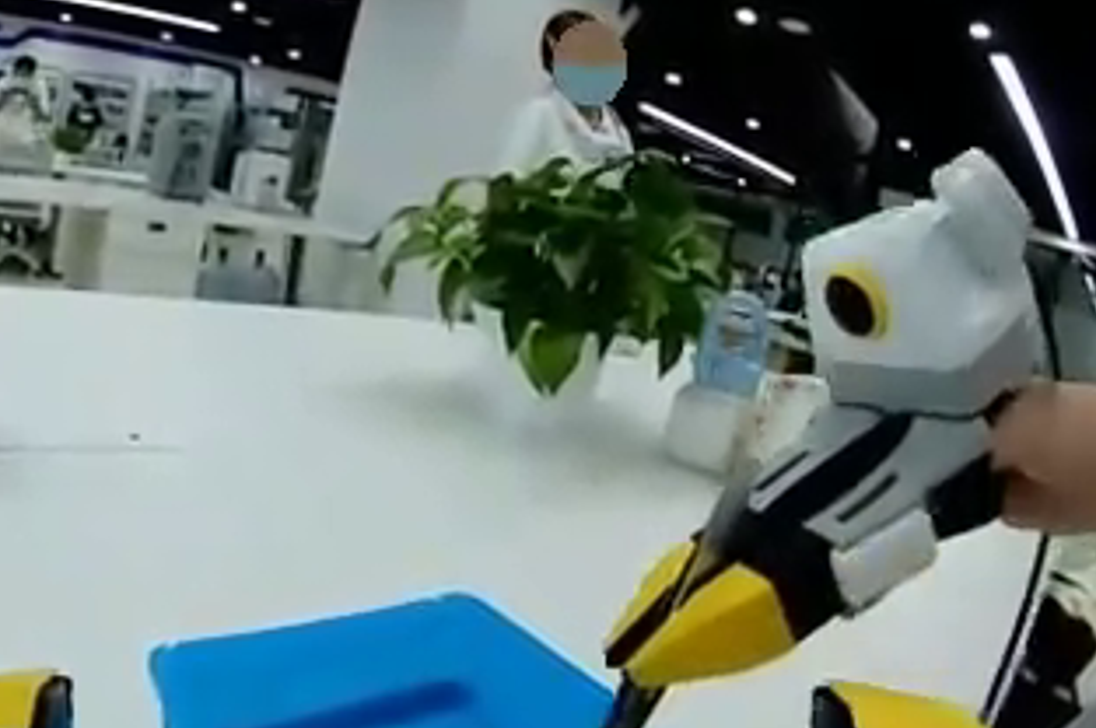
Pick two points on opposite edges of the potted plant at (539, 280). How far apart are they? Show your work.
Actual size ≈ 32.4 cm
Edge pixels: (439, 299), (718, 247)
Size in the image = √((718 - 439)² + (299 - 247)²) = 284 px
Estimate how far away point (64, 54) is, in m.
4.672
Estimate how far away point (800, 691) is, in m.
0.378
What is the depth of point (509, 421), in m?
0.838
